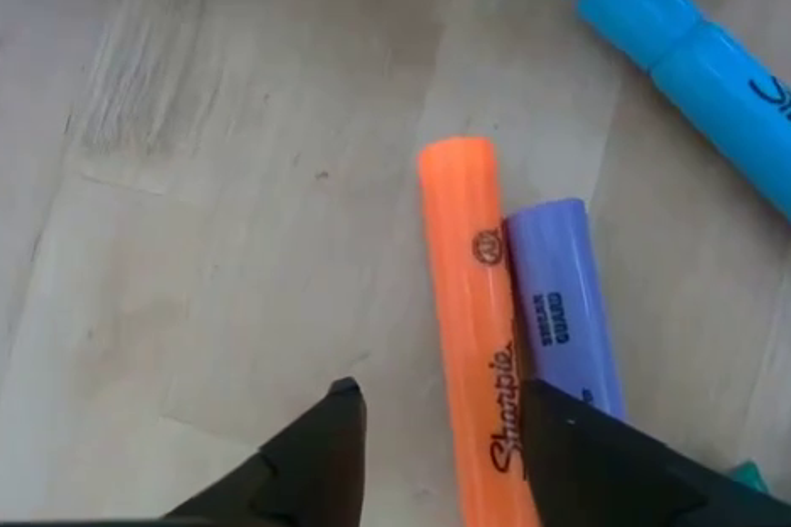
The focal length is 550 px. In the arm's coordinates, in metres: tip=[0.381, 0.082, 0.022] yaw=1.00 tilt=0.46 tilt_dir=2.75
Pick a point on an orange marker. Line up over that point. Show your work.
Orange marker: at (482, 367)
Spot straight below the gripper: (437, 396)
Offset right in the picture ~ 0.010 m
Offset up in the picture ~ 0.007 m
Picture right, in the arm's axes = (cos(yaw), sin(yaw)) = (cos(1.00), sin(1.00)) = (0.540, 0.841)
Picture up, in the arm's axes = (-sin(yaw), cos(yaw)) = (-0.841, 0.540)
Move = offset right * picture right + offset up * picture up = 0.010 * (0.540, 0.841) + 0.007 * (-0.841, 0.540) = (0.000, 0.012) m
Goal = tip + move = (0.381, 0.082) + (0.000, 0.012) = (0.381, 0.094) m
Distance to move = sqrt(0.000**2 + 0.012**2) = 0.012 m
Lined up before the move (within 0.02 m)? 0.012 < 0.02, so yes
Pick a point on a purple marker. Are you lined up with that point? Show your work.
Purple marker: at (560, 325)
Spot straight below the gripper: (437, 396)
Offset right in the picture ~ 0.026 m
Offset up in the picture ~ 0.015 m
Picture right, in the arm's axes = (cos(yaw), sin(yaw)) = (cos(1.00), sin(1.00)) = (0.540, 0.841)
Picture up, in the arm's axes = (-sin(yaw), cos(yaw)) = (-0.841, 0.540)
Move = offset right * picture right + offset up * picture up = 0.026 * (0.540, 0.841) + 0.015 * (-0.841, 0.540) = (0.001, 0.030) m
Goal = tip + move = (0.381, 0.082) + (0.001, 0.030) = (0.382, 0.112) m
Distance to move = sqrt(0.001**2 + 0.030**2) = 0.030 m
Lined up (within 0.02 m)? 0.030 >= 0.02, so no
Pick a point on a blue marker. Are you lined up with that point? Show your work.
Blue marker: at (763, 120)
Spot straight below the gripper: (437, 396)
Offset right in the picture ~ 0.069 m
Offset up in the picture ~ 0.057 m
Picture right, in the arm's axes = (cos(yaw), sin(yaw)) = (cos(1.00), sin(1.00)) = (0.540, 0.841)
Picture up, in the arm's axes = (-sin(yaw), cos(yaw)) = (-0.841, 0.540)
Move = offset right * picture right + offset up * picture up = 0.069 * (0.540, 0.841) + 0.057 * (-0.841, 0.540) = (-0.011, 0.089) m
Goal = tip + move = (0.381, 0.082) + (-0.011, 0.089) = (0.370, 0.171) m
Distance to move = sqrt((-0.011)**2 + 0.089**2) = 0.090 m
Lined up (within 0.02 m)? 0.090 >= 0.02, so no
